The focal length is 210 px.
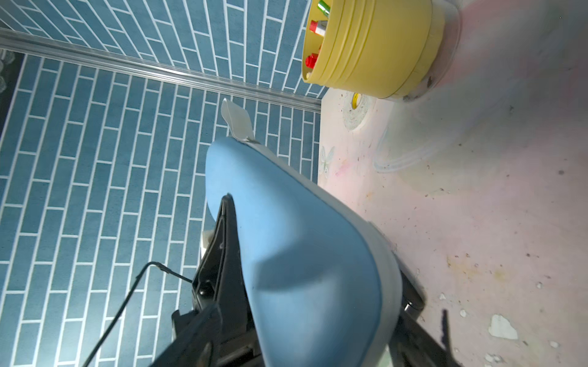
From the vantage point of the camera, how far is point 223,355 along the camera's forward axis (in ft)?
0.368

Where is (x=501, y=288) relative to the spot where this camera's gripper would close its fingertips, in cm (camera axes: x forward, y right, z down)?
(8.2, 17.6, 2.8)

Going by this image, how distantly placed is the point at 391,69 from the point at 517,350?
26.7cm

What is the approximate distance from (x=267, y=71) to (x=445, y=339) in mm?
669

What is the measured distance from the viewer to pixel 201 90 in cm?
65.7

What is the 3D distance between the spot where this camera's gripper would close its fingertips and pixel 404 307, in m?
0.213

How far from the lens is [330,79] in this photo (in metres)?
0.247

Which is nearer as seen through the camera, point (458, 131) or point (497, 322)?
point (497, 322)

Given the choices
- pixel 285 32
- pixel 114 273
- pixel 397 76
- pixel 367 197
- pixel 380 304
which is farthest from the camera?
pixel 114 273

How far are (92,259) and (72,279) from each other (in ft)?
0.187

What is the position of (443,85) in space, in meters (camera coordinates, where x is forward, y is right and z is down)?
(0.250, 0.177, -0.118)

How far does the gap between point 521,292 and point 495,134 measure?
129 mm

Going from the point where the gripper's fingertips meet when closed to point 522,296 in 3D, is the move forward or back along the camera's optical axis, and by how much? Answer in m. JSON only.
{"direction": "forward", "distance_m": 0.068}

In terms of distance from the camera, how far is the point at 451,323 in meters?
0.215

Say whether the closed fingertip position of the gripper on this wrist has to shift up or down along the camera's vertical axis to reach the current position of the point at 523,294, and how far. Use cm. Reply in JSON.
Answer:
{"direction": "down", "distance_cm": 2.6}

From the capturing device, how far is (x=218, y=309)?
92 mm

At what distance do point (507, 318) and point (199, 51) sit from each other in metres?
0.731

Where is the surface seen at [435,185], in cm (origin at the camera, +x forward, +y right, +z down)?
(24.9, 16.7, -0.5)

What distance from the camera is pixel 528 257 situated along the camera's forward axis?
16.3cm

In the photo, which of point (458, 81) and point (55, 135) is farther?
point (55, 135)

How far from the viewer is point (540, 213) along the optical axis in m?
0.158

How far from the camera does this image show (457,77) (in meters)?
0.232

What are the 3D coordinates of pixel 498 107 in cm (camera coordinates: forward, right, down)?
(19.2, 18.7, -7.2)

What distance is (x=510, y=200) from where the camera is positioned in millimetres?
177

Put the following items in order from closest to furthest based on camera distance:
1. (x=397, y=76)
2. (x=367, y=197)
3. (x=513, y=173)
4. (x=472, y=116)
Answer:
(x=513, y=173) → (x=472, y=116) → (x=397, y=76) → (x=367, y=197)

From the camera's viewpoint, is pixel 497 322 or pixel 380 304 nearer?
pixel 380 304

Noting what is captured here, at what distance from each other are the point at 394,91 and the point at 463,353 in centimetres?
27.6
